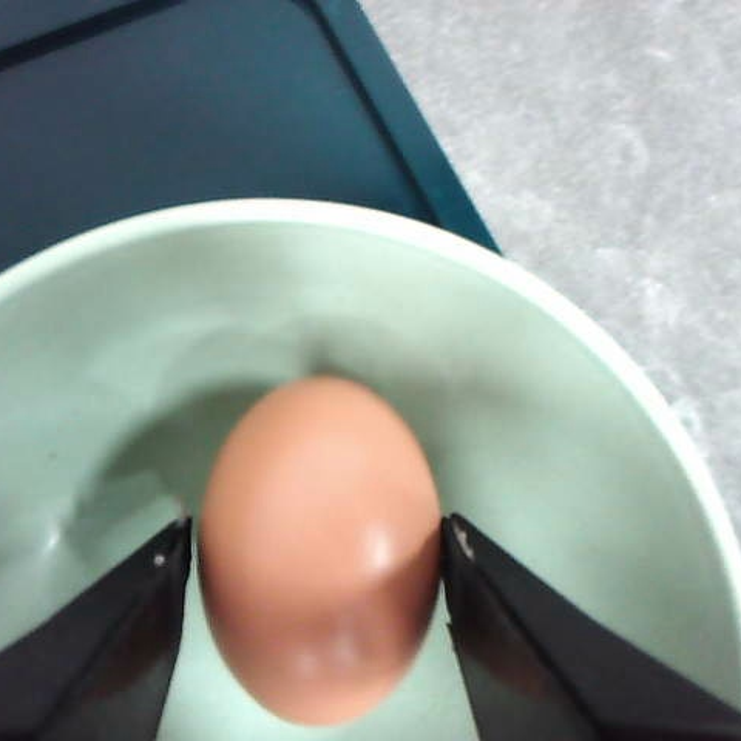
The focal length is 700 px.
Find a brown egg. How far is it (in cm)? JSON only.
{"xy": [320, 547], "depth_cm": 10.5}
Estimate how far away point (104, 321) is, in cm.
11.2
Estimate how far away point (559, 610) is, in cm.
9.2
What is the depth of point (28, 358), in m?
0.11
